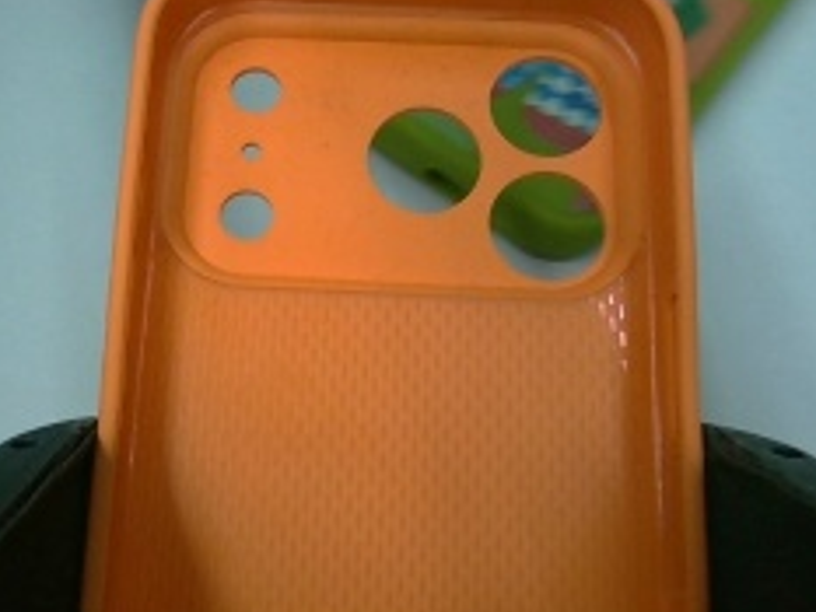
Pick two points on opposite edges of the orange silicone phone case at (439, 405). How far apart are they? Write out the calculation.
Real span ≈ 6.8 cm
Opposite edges: (103, 405), (695, 405)
Apparent span = 695 - 103 = 592 px
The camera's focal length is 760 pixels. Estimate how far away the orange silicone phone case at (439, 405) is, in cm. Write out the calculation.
Depth = focal length × real span / apparent span = 760 × 6.8 / 592 = 8.7 cm
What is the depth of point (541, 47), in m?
0.100
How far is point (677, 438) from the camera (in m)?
0.087
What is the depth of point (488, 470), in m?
0.090
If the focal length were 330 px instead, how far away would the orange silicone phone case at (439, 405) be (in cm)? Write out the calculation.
Depth = focal length × real span / apparent span = 330 × 6.8 / 592 = 3.8 cm
